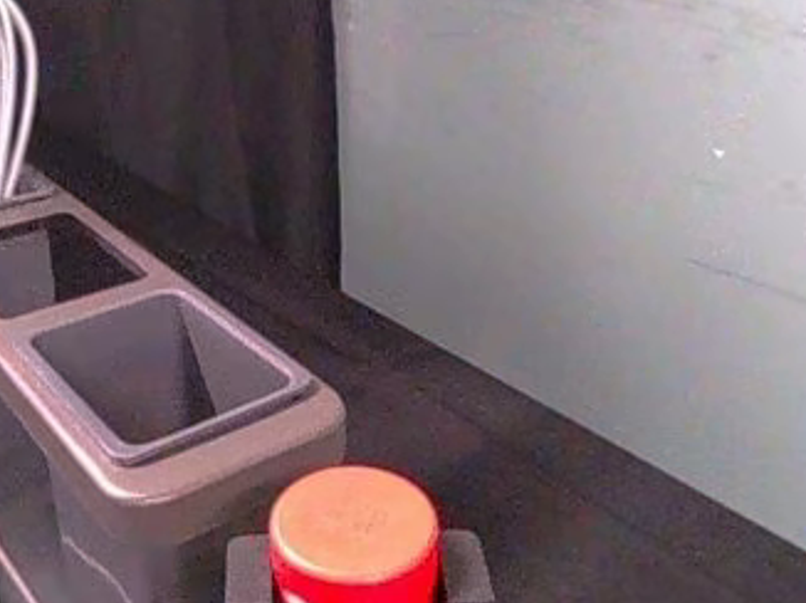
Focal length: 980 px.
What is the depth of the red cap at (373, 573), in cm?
14.3
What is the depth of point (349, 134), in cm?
103.1
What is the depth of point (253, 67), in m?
1.007
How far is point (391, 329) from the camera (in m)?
0.551
